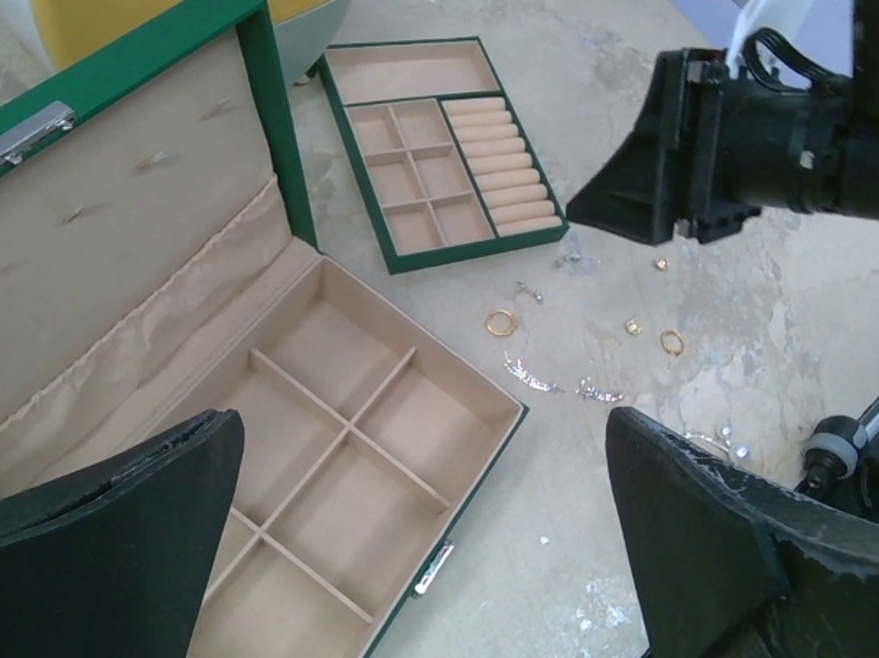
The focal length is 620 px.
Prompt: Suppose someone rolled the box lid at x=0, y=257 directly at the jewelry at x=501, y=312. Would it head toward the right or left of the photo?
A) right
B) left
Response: A

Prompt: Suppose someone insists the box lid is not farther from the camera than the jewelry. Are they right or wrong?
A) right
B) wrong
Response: A

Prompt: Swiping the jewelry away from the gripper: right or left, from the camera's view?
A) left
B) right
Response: B

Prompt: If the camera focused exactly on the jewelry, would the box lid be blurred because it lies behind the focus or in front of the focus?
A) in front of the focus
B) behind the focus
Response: A

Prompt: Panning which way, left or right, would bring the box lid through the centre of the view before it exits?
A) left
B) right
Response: A

